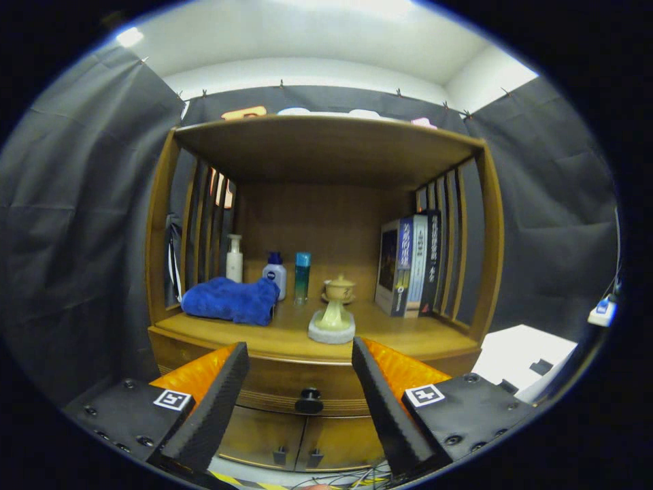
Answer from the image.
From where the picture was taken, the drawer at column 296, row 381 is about 0.267 metres away.
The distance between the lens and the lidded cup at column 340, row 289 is 0.564 metres.
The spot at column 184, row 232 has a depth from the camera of 0.378 metres.
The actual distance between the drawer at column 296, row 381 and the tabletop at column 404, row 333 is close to 0.223 metres.
